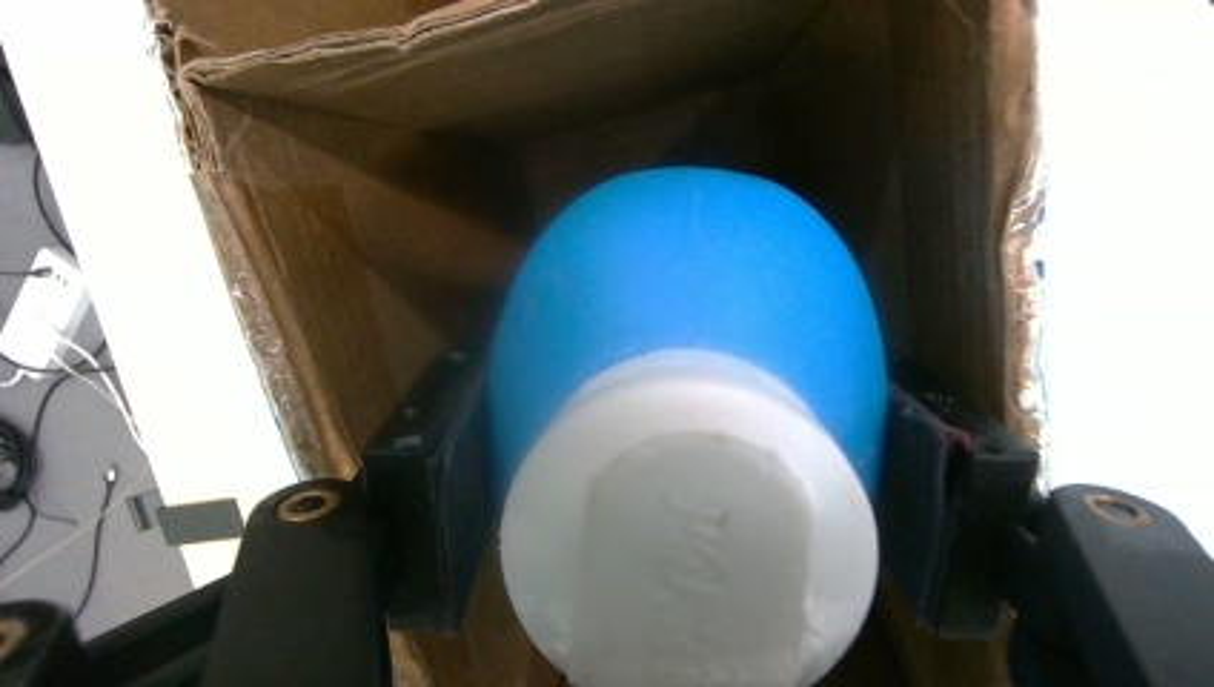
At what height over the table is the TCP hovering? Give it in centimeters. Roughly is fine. 14 cm
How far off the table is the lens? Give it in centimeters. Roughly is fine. 25 cm
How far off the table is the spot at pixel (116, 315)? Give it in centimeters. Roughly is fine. 0 cm
